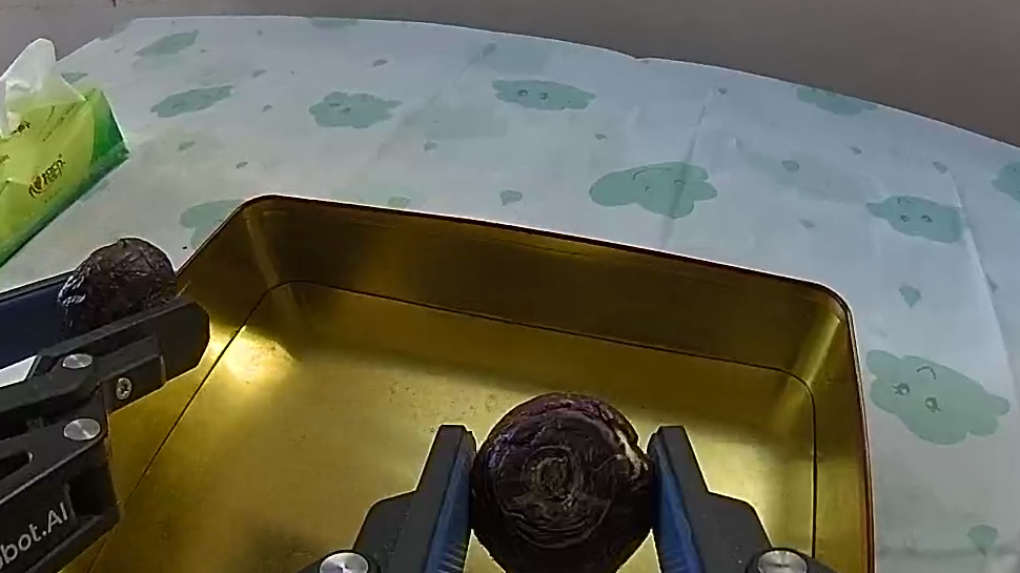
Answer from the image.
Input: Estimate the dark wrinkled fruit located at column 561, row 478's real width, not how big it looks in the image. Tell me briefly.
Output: Best guess: 34 millimetres.
